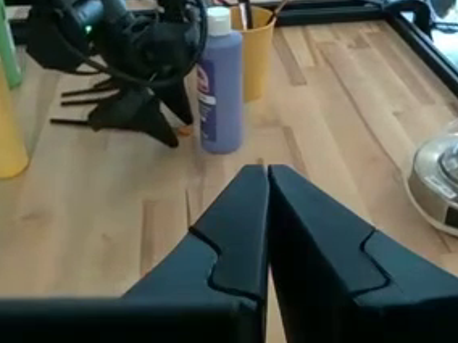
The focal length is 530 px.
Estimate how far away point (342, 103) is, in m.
0.68
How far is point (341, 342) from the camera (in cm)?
6.3
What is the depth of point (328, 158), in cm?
58.5
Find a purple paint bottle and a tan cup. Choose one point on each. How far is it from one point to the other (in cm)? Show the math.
Purple paint bottle: at (220, 68), depth ≈ 54.0 cm
Tan cup: at (258, 34), depth ≈ 63.8 cm
Difference in the image plane ≈ 6.6 cm
Depth difference = 63.8 - 54.0 = 9.8 cm
Straight-line distance = sqrt(difference in the image plane^2 + depth difference^2) = sqrt(6.6^2 + 9.8^2) = 11.8 cm
